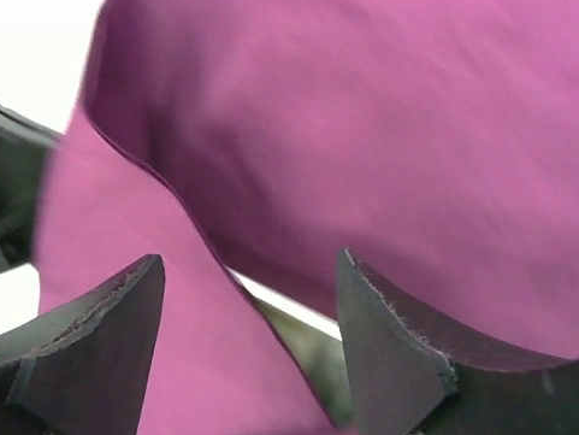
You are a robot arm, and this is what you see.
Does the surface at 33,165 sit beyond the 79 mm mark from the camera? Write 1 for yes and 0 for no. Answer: 1
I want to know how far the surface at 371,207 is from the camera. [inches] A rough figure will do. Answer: About 8 in from the camera.
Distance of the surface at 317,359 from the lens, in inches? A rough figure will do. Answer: The depth is 8 in.
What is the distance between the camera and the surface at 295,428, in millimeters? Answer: I'd say 198 mm.
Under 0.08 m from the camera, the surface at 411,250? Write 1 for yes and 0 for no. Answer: 0
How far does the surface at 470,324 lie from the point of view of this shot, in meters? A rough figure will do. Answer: Somewhere near 0.19 m.
